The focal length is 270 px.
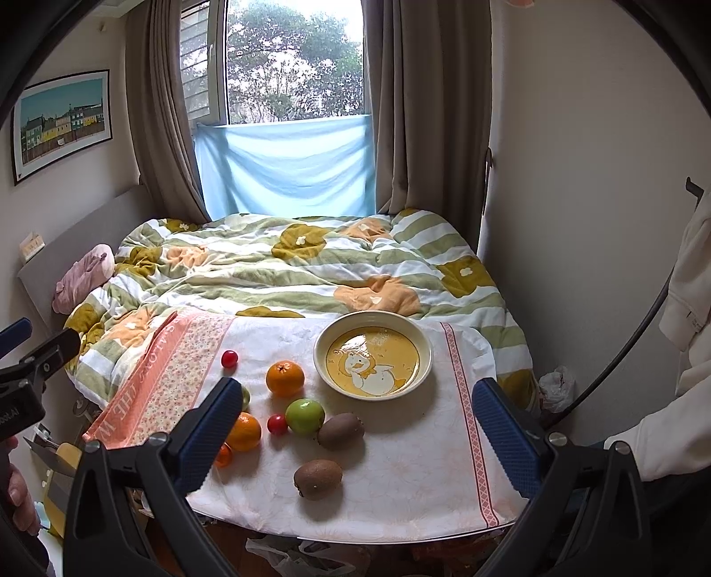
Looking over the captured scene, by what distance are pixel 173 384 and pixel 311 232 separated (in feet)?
2.875

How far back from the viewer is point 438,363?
1.516 feet

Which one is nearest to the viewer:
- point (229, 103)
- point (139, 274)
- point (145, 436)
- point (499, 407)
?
point (499, 407)

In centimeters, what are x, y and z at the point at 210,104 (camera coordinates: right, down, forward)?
(-91.0, -123.6, 117.9)

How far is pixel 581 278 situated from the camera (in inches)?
25.21

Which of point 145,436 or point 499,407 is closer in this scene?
point 499,407

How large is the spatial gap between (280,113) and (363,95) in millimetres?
495

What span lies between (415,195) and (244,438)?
126.1cm

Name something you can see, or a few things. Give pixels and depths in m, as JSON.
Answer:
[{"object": "cloth-covered table", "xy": [400, 479], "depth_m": 0.305}]

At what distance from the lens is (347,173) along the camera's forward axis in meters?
1.496

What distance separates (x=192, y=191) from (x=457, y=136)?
1.569 meters

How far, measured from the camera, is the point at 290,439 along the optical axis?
352 mm

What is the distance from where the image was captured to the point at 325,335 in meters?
0.482

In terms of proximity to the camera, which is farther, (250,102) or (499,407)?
(250,102)

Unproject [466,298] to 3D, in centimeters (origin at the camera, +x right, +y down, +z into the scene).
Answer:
(36.8, -1.3, 85.7)

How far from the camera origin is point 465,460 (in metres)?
0.318

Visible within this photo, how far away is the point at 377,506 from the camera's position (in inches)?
10.81

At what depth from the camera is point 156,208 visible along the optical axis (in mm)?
1378
